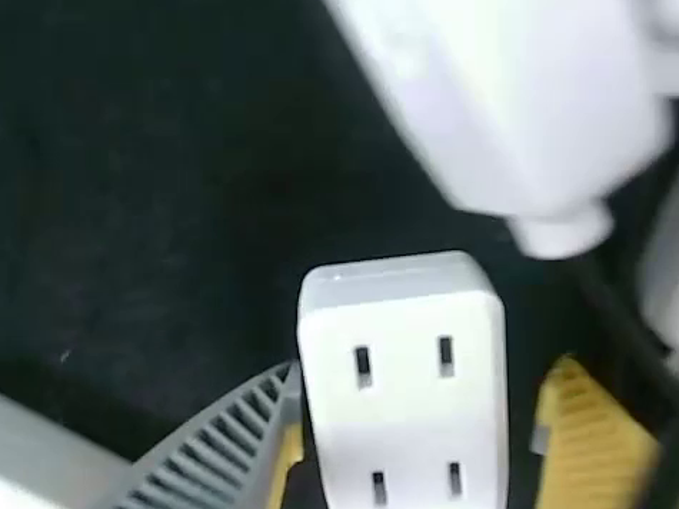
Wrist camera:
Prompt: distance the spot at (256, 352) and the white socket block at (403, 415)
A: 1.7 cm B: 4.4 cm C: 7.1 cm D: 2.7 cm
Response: B: 4.4 cm

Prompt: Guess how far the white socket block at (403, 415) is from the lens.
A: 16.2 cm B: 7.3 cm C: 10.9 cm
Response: C: 10.9 cm

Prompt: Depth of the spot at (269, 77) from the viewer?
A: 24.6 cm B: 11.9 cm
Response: B: 11.9 cm

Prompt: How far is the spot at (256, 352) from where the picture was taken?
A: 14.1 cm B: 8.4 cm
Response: A: 14.1 cm

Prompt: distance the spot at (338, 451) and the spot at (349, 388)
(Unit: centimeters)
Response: 1.3 cm

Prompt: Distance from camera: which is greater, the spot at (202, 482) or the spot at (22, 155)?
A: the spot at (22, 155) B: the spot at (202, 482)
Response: A: the spot at (22, 155)

